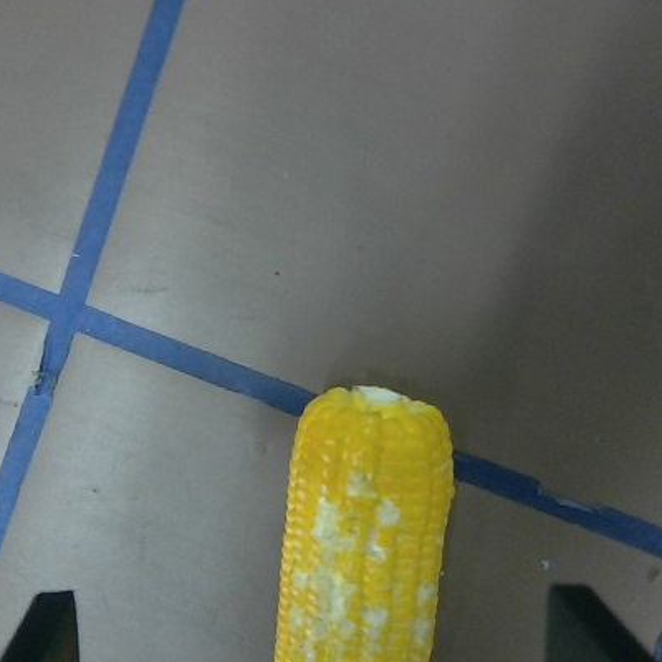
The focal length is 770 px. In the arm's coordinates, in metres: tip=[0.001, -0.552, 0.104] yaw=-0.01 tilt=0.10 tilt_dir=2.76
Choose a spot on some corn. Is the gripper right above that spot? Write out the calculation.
Corn: pixel (371, 484)
Going straight down, the gripper lands at: (311, 502)
Offset right in the image ≈ 0.018 m
Offset up in the image ≈ 0.007 m
Image right, in the arm's axes = (cos(yaw), sin(yaw)) = (cos(-0.01), sin(-0.01)) = (1.000, -0.010)
Image up, in the arm's axes = (-sin(yaw), cos(yaw)) = (0.010, 1.000)
Move = offset right * image right + offset up * image up = 0.018 * (1.000, -0.010) + 0.007 * (0.010, 1.000) = (0.018, 0.007) m
New position = tip + move = (0.001, -0.552) + (0.018, 0.007) = (0.019, -0.545) m
Distance to move = sqrt(0.018^2 + 0.007^2) = 0.019 m
Lined up (within 0.02 m)? 0.019 < 0.02, so yes
